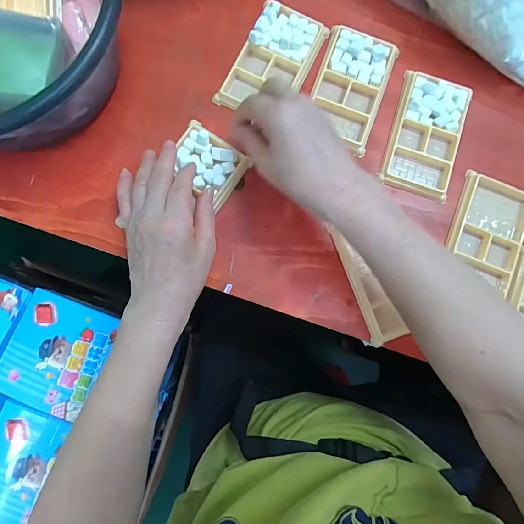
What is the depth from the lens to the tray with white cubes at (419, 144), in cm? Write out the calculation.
Edge pixels: (441, 78), (410, 192)
Physical span across the line of sight ≈ 13.0 cm
Span in pixels = √((441 − 410)² + (192 − 78)²) = 118 px
Focal length ≈ 330 px
Distance = focal length × physical span / span in pixels = 330 × 13.0 / 118 = 36.4 cm
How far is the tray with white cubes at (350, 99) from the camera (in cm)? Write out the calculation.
Edge pixels: (390, 44), (353, 154)
Physical span across the line of sight ≈ 12.9 cm
Span in pixels = √((390 − 353)² + (154 − 44)²) = 116 px
Distance = focal length × physical span / span in pixels = 330 × 12.9 / 116 = 36.7 cm
